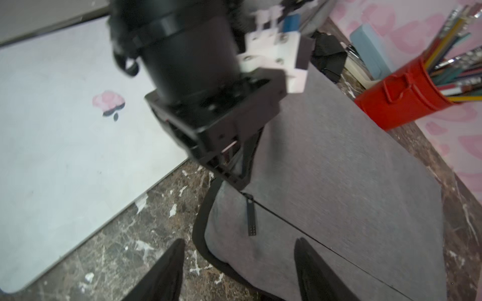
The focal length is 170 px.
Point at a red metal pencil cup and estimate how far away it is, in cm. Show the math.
Position in the image: (405, 97)
Opposite edges: (387, 76), (415, 119)
Size in the image = sqrt((415 - 387)**2 + (119 - 76)**2) = 51 px
Physical size ~ 8.5 cm
Distance from the camera = focal length * physical size / size in the image = 170 * 8.5 / 51 = 28.3 cm
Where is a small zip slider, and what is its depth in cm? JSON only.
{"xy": [250, 200], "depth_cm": 18.5}
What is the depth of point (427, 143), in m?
0.41
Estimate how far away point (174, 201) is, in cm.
21.0
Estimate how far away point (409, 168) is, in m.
0.30
